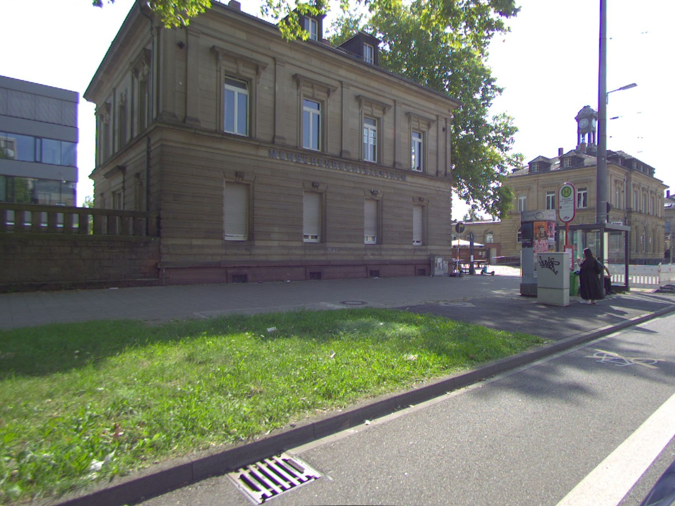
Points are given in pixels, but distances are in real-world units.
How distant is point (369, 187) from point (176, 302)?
11.7m

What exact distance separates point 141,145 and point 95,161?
9941 millimetres

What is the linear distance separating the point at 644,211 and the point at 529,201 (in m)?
12.4

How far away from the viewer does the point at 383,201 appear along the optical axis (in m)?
20.4

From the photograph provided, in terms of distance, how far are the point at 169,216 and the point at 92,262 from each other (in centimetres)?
264

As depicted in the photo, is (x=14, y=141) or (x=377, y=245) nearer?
(x=377, y=245)

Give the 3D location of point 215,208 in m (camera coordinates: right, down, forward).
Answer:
(-4.37, -1.56, 15.26)

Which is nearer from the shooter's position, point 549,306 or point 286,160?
point 549,306

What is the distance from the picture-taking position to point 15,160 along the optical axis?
39.2 meters

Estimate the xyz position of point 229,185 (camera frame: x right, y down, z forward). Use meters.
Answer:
(-4.04, -2.43, 15.86)

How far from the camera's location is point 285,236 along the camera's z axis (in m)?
17.0

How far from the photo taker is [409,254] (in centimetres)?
2162

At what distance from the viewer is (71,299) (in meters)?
10.5

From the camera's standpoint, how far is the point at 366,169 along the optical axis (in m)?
19.7

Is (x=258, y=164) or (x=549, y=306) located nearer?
(x=549, y=306)

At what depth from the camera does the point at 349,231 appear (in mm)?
19048

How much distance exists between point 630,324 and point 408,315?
5209 mm

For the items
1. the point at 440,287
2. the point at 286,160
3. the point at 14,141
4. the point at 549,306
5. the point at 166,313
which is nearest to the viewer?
the point at 166,313

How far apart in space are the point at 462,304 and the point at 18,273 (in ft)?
40.0

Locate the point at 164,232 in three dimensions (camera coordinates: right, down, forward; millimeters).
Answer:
(-5729, -646, 14129)

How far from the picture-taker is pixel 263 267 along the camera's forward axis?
16.4 m

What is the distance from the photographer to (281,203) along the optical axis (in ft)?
55.3

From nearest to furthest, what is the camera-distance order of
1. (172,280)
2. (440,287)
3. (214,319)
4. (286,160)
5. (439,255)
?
(214,319) → (172,280) → (440,287) → (286,160) → (439,255)
